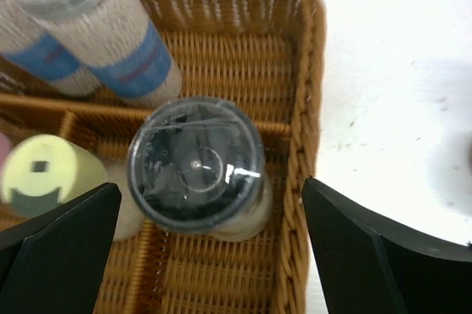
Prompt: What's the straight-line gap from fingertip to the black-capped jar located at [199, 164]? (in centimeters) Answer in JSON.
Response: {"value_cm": 1.2}

